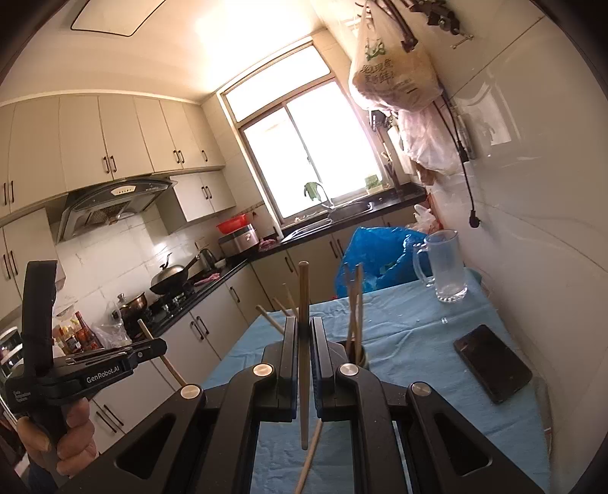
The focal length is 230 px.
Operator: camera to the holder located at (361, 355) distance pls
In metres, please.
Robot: From where the picture was taken, the holder located at (361, 355) is about 0.32m away.
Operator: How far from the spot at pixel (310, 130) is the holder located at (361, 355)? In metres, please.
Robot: The vector from the holder located at (361, 355) to the spot at pixel (310, 130) has a length of 2.13m.
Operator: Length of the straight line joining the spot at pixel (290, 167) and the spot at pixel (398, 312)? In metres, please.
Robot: The spot at pixel (398, 312) lies at a distance from the spot at pixel (290, 167) of about 1.97m.
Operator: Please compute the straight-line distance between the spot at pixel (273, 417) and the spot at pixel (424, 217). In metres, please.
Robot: distance from the spot at pixel (273, 417) to the spot at pixel (424, 217) is roughly 1.30m
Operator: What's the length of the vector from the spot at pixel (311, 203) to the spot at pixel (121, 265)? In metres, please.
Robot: The spot at pixel (311, 203) and the spot at pixel (121, 265) sit about 1.77m from each other.
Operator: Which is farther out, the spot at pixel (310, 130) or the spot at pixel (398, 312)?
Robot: Seen from the camera, of the spot at pixel (310, 130) and the spot at pixel (398, 312) the further one is the spot at pixel (310, 130).
